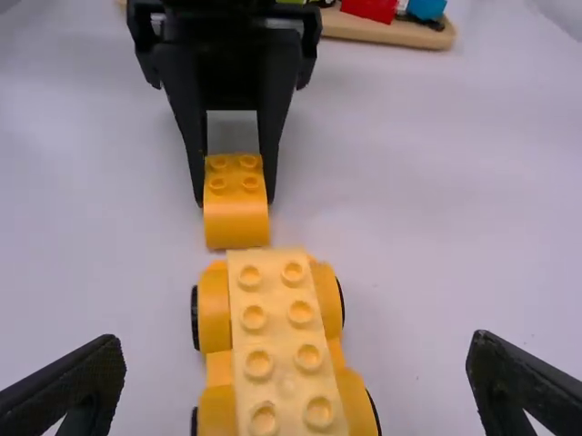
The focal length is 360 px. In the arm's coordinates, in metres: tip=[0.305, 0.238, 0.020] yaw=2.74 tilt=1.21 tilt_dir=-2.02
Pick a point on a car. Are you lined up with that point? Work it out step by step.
Car: pixel (283, 364)
Where the gripper would land, going straight down: (287, 379)
Offset right in the picture ≈ -0.001 m
Offset up in the picture ≈ 0.005 m
Picture right, in the arm's axes = (cos(yaw), sin(yaw)) = (cos(2.74), sin(2.74)) = (-0.920, 0.391)
Picture up, in the arm's axes = (-sin(yaw), cos(yaw)) = (-0.391, -0.920)
Move = offset right × picture right + offset up × picture up = -0.001 × (-0.920, 0.391) + 0.005 × (-0.391, -0.920) = (-0.001, -0.005) m
Target = tip + move = (0.305, 0.238) + (-0.001, -0.005) = (0.304, 0.233) m
Distance to move = √((-0.001)² + (-0.005)²) = 0.005 m
Lined up (within 0.02 m)? 0.005 < 0.02, so yes
